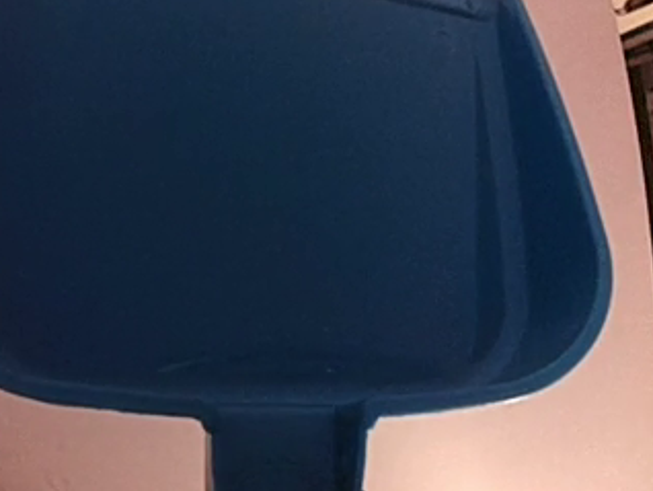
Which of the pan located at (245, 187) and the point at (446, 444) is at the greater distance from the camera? point at (446, 444)
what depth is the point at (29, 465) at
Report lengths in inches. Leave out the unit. 29.8
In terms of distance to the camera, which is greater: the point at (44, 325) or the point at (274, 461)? point at (44, 325)
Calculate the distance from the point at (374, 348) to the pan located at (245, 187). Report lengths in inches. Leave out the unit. 1.4
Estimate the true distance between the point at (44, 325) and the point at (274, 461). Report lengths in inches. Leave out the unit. 1.8
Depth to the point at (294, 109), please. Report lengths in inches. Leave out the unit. 5.4
